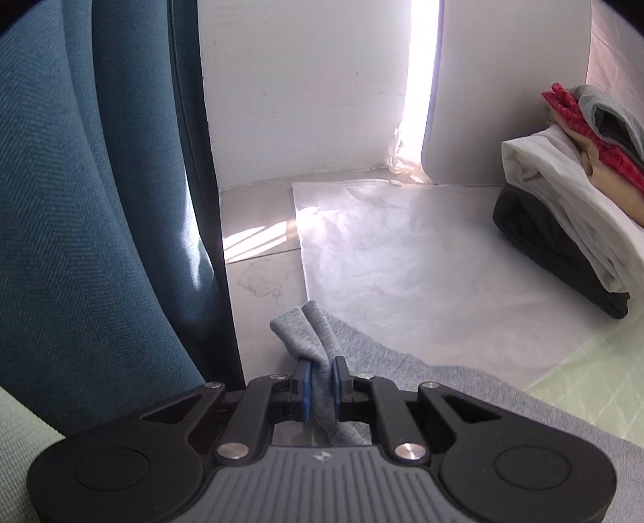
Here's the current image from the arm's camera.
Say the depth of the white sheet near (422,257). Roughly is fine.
27 cm

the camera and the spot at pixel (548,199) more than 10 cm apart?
yes

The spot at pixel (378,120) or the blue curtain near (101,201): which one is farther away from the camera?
the spot at pixel (378,120)

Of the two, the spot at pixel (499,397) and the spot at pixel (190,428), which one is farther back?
the spot at pixel (499,397)

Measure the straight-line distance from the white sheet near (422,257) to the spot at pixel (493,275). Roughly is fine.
7 cm

